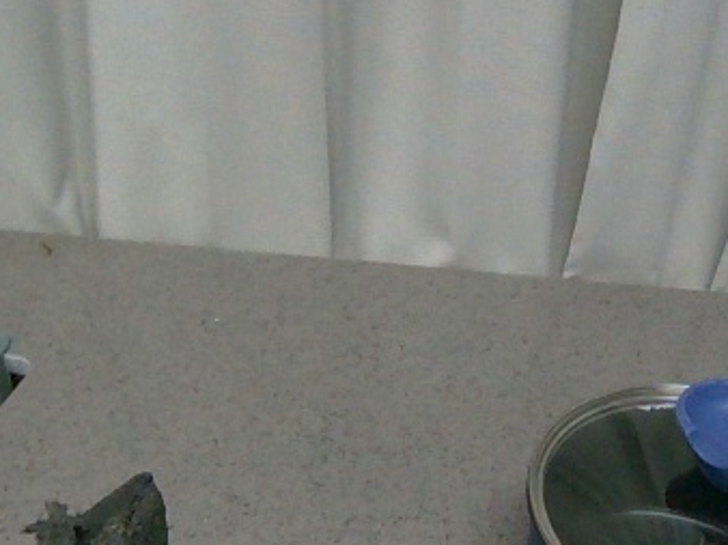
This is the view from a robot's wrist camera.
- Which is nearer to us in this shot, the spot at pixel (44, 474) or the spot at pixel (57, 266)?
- The spot at pixel (44, 474)
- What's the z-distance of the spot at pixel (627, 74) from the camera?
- 62.0 cm
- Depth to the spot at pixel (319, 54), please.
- 66.1 cm
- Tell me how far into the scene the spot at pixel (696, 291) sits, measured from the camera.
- 70.6 cm
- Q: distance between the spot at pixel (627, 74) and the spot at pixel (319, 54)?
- 22.7 cm
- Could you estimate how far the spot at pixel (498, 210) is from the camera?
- 69.6 cm
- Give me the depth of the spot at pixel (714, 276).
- 70.6 cm
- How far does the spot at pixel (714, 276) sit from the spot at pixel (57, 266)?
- 54.5 cm
